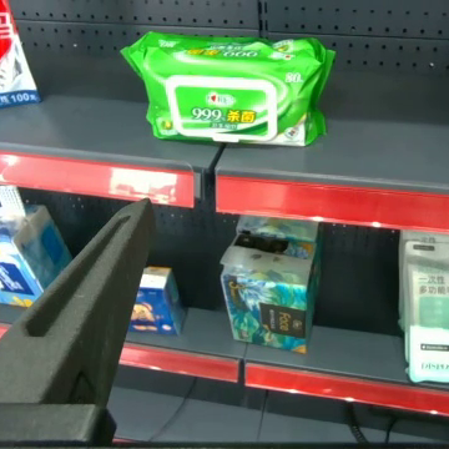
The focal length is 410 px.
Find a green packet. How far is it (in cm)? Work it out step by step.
Location: (235, 87)
Endpoints: (146, 85), (320, 93)
Size in the image = √((320 - 146)² + (93 - 85)²) = 174 px
True size ≈ 18.3 cm
Distance from the camera = focal length · true size / size in the image = 410 · 18.3 / 174 = 43.1 cm
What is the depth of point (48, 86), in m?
0.58
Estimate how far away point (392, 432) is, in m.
0.91
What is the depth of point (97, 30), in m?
0.64
